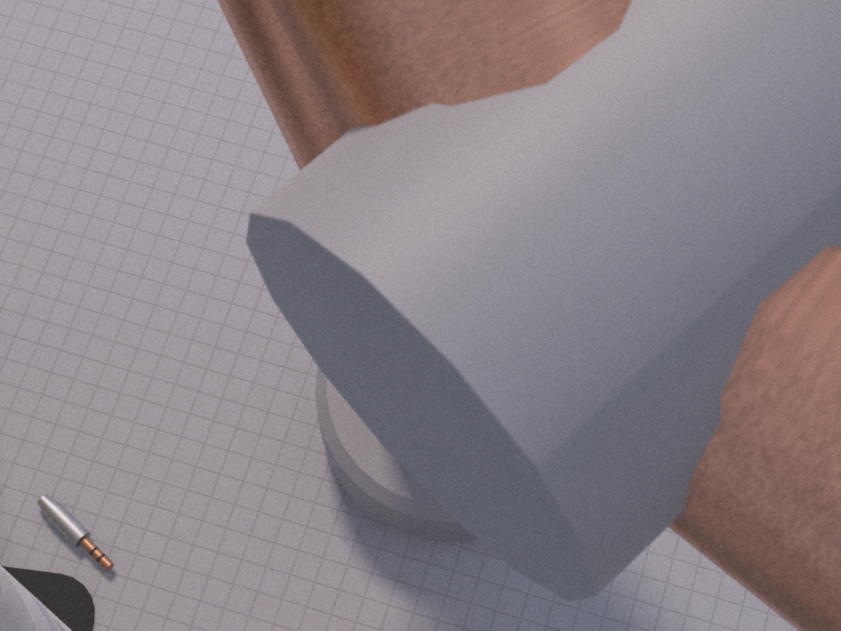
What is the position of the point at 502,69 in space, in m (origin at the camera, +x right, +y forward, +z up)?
(0.010, 0.209, 0.031)

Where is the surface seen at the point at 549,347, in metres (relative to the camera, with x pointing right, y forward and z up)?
(0.015, 0.195, -0.004)

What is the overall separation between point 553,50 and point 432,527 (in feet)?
1.136

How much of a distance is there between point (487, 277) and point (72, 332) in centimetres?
41.4

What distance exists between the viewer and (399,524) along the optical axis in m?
0.547

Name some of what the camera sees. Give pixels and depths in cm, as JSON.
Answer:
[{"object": "plug", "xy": [72, 529], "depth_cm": 55.5}]

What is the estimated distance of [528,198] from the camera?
0.654 ft

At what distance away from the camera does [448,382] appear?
19.9 cm

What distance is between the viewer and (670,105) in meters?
0.204

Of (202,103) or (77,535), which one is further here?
(202,103)

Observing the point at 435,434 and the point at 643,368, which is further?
the point at 435,434

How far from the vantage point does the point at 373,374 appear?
0.750 feet

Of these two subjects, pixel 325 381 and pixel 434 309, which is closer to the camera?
pixel 434 309

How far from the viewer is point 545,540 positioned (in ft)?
0.710

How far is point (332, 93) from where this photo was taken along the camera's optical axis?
0.225 metres

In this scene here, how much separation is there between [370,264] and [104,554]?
1.250 ft

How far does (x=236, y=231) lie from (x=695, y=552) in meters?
0.200

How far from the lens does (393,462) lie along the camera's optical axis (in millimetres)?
533
